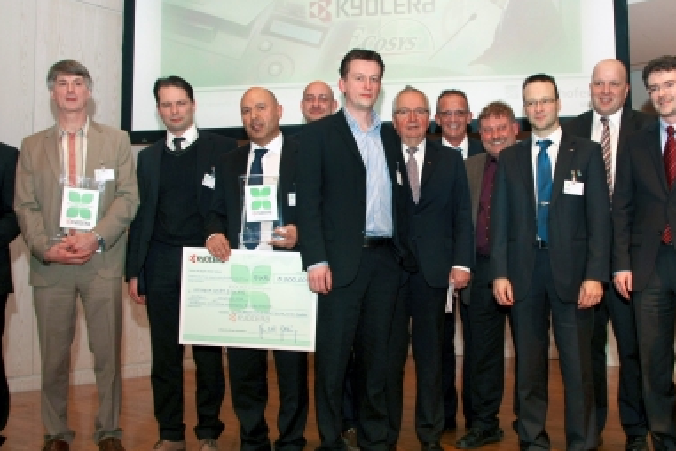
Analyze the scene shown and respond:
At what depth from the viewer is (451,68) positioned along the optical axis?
5.18 m

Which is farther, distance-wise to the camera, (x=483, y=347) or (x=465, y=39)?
(x=465, y=39)

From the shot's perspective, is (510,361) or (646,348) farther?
(510,361)

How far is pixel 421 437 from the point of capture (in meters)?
3.22

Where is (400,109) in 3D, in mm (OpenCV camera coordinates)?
(284, -523, 3344)

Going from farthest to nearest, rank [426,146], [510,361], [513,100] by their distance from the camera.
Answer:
[510,361] > [513,100] > [426,146]

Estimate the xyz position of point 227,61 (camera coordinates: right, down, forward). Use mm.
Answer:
(-817, -1236, 5759)

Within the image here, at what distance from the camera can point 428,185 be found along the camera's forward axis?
313 centimetres

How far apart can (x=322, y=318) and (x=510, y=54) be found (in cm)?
288

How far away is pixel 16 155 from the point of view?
3.60m

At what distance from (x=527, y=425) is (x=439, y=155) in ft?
3.97

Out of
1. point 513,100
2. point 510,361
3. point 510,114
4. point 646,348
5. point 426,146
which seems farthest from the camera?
point 510,361

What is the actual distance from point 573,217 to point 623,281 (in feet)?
1.06

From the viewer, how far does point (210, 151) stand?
3.44 metres

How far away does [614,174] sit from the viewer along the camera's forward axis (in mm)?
3083

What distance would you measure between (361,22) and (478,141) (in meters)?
1.27

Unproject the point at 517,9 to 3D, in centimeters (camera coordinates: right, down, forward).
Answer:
(123, -148, 504)

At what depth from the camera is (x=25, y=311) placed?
5524 mm

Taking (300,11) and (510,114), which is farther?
(300,11)

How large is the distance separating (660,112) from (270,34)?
346cm

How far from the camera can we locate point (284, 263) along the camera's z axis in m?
3.05

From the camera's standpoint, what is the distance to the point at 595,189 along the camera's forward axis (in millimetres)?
2905

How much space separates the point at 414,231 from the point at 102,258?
4.60 ft
